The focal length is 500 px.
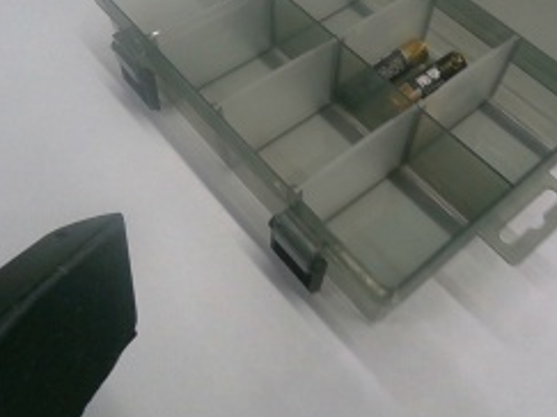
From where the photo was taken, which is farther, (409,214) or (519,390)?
(409,214)

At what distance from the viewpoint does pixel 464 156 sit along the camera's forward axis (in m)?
0.183

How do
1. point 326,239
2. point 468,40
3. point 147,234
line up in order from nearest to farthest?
point 326,239, point 147,234, point 468,40

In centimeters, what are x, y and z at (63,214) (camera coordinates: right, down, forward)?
(-9.1, 0.2, 22.3)

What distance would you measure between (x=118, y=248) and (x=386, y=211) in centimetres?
14.6

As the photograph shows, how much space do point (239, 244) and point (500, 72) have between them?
0.470 feet

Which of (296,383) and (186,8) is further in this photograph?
(186,8)

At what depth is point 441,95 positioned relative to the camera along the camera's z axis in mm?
198

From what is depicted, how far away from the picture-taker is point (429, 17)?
0.243 meters

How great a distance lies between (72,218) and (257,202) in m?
0.079

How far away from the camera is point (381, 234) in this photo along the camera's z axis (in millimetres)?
209

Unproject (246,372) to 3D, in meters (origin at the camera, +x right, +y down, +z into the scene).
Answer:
(-0.011, 0.061, 0.187)

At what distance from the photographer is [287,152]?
0.231 metres

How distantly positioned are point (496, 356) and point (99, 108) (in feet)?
0.690

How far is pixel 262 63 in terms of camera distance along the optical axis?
0.260 meters

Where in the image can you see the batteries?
(432, 74)

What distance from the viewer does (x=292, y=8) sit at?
22.6 centimetres

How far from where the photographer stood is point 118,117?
247 millimetres

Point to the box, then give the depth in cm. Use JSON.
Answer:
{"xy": [349, 163], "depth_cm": 18.5}
